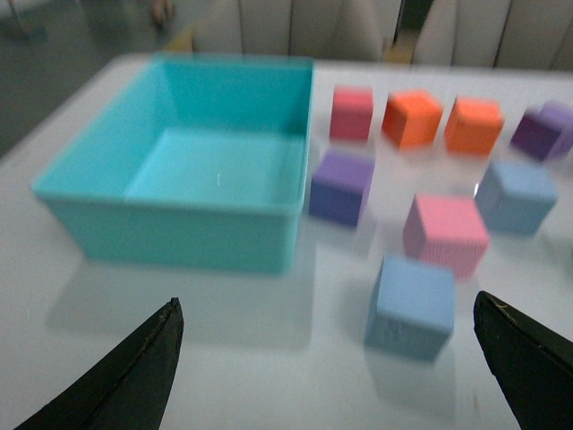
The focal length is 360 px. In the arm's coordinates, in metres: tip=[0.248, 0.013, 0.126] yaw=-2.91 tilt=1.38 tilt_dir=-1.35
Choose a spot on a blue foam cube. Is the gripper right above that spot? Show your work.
Blue foam cube: pixel (413, 304)
Where the gripper would land: below the image
Offset right in the image ~ 0.098 m
Offset up in the image ~ 0.101 m
Image right, in the arm's axes = (cos(yaw), sin(yaw)) = (cos(-2.91), sin(-2.91)) = (-0.973, -0.230)
Image up, in the arm's axes = (-sin(yaw), cos(yaw)) = (0.230, -0.973)
Move = offset right * image right + offset up * image up = 0.098 * (-0.973, -0.230) + 0.101 * (0.230, -0.973) = (-0.072, -0.121) m
New position = tip + move = (0.248, 0.013) + (-0.072, -0.121) = (0.176, -0.108) m
Distance to move = sqrt((-0.072)**2 + (-0.121)**2) = 0.141 m
Lined up (within 0.02 m)? 0.141 >= 0.02, so no
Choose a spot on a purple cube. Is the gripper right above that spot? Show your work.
Purple cube: pixel (341, 183)
Where the gripper would land: below the image
Offset right in the image ~ 0.057 m
Offset up in the image ~ 0.246 m
Image right, in the arm's axes = (cos(yaw), sin(yaw)) = (cos(-2.91), sin(-2.91)) = (-0.973, -0.230)
Image up, in the arm's axes = (-sin(yaw), cos(yaw)) = (0.230, -0.973)
Move = offset right * image right + offset up * image up = 0.057 * (-0.973, -0.230) + 0.246 * (0.230, -0.973) = (0.001, -0.252) m
New position = tip + move = (0.248, 0.013) + (0.001, -0.252) = (0.249, -0.239) m
Distance to move = sqrt(0.001**2 + (-0.252)**2) = 0.252 m
Lined up (within 0.02 m)? 0.252 >= 0.02, so no
